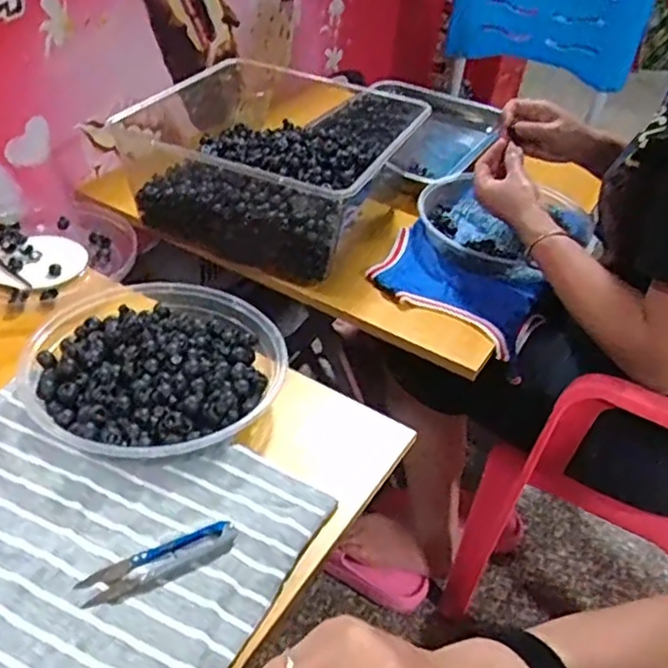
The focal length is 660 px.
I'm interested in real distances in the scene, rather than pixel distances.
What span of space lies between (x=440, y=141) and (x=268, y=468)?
82.5 cm

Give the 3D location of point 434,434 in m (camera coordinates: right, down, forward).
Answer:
(0.144, 0.144, 0.954)

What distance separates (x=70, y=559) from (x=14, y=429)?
0.130m

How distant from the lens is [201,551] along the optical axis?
17.49 inches

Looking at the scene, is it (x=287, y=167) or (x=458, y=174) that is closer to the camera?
(x=287, y=167)

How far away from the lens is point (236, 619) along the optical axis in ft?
1.348

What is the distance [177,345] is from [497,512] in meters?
0.581

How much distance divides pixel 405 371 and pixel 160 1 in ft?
1.996

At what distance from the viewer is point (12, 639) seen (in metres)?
0.389

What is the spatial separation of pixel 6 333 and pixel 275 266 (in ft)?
0.969

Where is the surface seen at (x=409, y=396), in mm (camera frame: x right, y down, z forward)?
(107, 88, 945)

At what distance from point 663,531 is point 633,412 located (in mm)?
215

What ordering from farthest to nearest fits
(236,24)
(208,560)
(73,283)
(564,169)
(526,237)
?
(236,24) > (564,169) > (526,237) > (73,283) > (208,560)

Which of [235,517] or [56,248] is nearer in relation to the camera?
[235,517]

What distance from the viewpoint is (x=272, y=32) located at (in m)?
1.148

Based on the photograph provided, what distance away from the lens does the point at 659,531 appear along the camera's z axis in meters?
0.806

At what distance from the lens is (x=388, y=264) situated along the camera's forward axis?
81.7 cm

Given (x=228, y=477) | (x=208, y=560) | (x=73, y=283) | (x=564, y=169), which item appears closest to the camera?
(x=208, y=560)

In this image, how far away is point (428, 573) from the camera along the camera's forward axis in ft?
3.301

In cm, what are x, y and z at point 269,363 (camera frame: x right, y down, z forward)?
(-5.7, 2.6, 58.2)

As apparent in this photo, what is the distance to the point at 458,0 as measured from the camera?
140.6 centimetres

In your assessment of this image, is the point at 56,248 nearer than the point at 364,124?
Yes

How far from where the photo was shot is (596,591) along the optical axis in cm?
107.8
